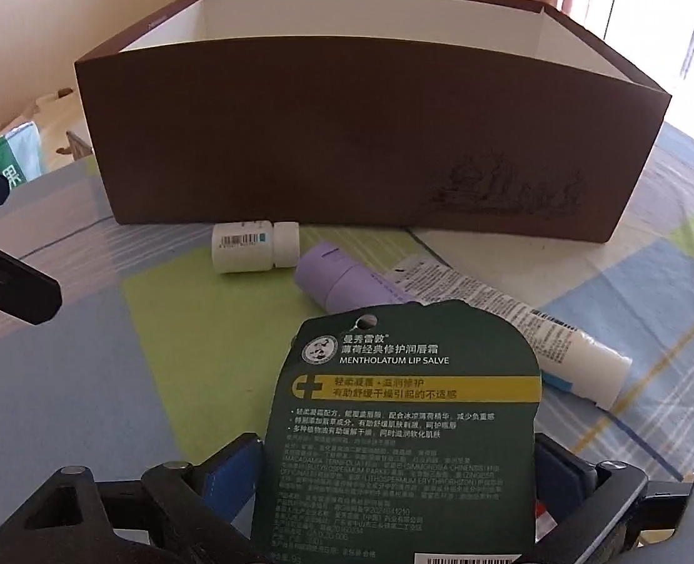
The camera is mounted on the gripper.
- Can you see a white pill bottle?
- yes
- Where in the image can you see a brown box? Not visible? Then just say "can't see it".
- <370, 152>
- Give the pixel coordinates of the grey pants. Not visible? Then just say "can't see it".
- can't see it
